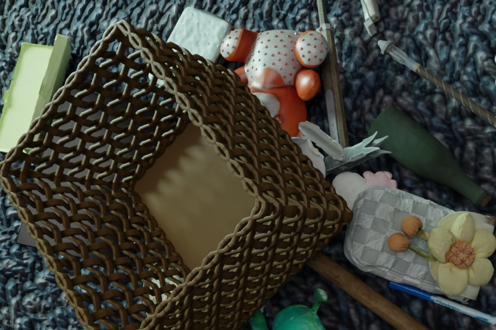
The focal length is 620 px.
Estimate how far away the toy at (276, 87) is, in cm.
83.8
